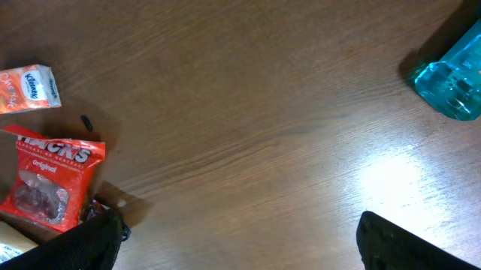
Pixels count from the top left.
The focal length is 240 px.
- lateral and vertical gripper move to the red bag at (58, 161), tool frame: left by 23.3 cm; down by 9.1 cm
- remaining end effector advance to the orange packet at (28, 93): 21.8 cm
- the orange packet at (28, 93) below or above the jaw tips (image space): above
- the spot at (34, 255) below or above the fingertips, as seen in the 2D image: below
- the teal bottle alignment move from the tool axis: right by 23.6 cm; up by 1.3 cm
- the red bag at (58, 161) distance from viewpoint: 31.3 cm
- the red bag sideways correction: left by 23.3 cm
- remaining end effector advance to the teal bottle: 20.3 cm
